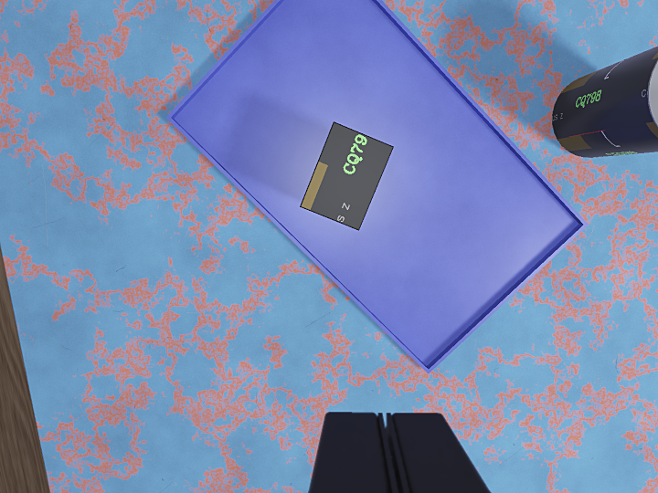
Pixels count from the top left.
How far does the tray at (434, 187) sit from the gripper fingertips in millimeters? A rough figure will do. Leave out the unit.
321

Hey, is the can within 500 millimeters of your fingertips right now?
yep

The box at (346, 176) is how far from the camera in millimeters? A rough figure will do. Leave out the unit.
313

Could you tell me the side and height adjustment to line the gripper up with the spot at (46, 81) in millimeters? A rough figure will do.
left 241, up 120

